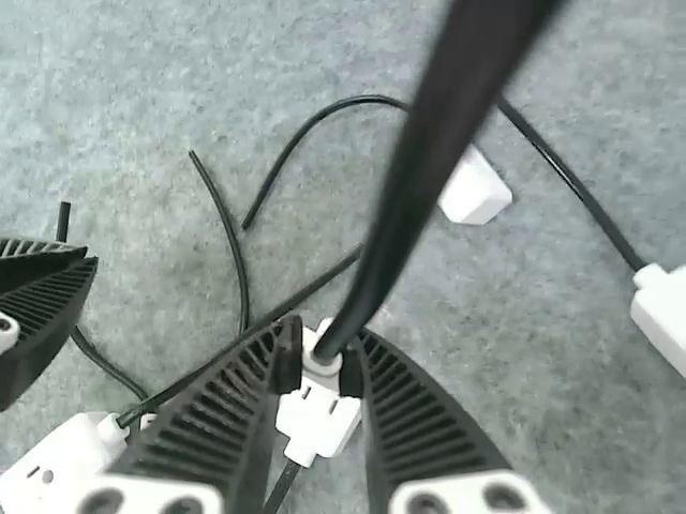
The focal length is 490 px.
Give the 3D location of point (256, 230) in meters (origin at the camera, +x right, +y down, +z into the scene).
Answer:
(-0.044, -0.011, 0.266)

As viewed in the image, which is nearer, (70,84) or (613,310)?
(613,310)

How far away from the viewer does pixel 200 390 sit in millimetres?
97

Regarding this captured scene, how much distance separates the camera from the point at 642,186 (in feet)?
0.739

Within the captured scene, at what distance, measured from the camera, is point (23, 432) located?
238 millimetres

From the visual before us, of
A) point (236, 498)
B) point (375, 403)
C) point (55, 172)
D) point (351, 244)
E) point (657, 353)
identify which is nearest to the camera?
point (236, 498)

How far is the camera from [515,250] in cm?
22.6

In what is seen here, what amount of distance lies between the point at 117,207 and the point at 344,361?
8.82 inches

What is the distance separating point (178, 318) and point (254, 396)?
16.6 cm

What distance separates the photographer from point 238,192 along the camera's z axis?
0.903 feet

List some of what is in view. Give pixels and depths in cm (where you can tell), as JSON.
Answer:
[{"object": "black cord", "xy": [429, 161]}, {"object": "white plug", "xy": [323, 419], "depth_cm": 19.9}]

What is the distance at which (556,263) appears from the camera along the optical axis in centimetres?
22.1

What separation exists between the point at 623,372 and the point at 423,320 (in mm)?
83

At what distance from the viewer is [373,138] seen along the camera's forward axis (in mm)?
276

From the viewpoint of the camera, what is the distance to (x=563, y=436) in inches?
7.72

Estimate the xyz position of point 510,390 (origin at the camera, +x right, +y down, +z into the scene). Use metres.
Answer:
(0.073, 0.058, 0.206)

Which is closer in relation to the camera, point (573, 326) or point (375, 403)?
point (375, 403)

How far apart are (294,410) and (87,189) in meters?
0.196
